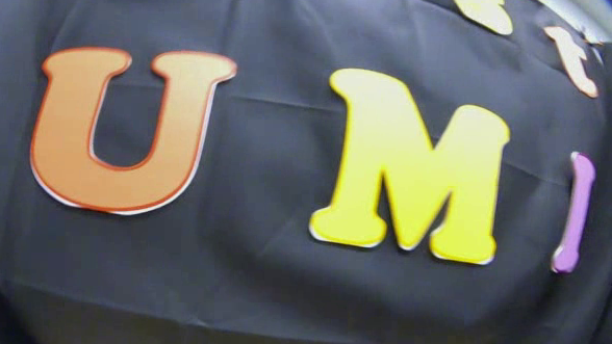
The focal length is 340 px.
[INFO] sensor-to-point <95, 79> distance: 43.5 centimetres
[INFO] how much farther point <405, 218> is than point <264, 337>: 7.7 centimetres
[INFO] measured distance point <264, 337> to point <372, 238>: 23.4 centimetres
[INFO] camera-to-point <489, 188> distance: 54.8 centimetres
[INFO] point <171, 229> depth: 43.5 centimetres
